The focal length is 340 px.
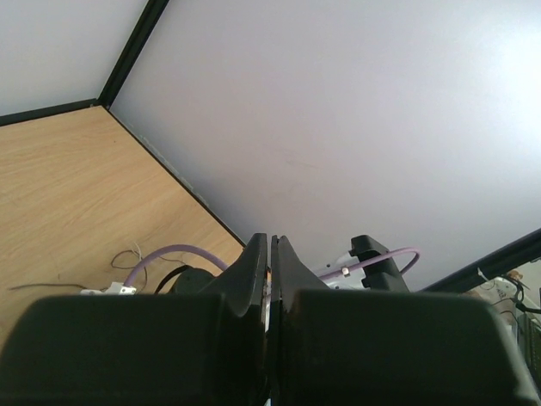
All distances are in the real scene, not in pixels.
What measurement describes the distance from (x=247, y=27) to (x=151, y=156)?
0.421m

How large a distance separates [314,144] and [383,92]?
0.655 feet

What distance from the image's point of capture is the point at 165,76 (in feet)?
2.962

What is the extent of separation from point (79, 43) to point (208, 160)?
408mm

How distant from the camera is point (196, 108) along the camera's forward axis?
913 mm

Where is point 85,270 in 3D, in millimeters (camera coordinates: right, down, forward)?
(-347, 127, 625)

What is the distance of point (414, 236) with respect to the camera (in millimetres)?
860

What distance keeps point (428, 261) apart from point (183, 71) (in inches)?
31.93

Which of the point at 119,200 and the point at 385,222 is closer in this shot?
the point at 119,200

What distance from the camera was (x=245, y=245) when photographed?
40.79 inches

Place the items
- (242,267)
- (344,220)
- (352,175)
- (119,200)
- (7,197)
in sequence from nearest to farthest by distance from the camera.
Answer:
(242,267) < (7,197) < (119,200) < (352,175) < (344,220)

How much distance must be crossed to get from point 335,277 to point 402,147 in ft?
1.480

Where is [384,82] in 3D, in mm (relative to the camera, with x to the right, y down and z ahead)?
(251, -266, 738)

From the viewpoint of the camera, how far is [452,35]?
66.4 centimetres

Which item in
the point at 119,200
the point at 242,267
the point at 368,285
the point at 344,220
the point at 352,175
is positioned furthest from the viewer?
the point at 344,220

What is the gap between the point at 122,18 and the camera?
78.8 centimetres

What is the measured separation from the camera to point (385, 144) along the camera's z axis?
791mm

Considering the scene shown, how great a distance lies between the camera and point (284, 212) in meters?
0.955

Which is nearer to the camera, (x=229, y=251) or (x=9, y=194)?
(x=9, y=194)

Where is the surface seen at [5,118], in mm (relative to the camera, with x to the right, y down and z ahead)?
(-574, -184, 719)

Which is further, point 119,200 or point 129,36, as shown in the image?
point 129,36

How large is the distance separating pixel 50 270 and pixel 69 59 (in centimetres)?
47.8

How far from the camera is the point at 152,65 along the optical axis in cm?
90.3
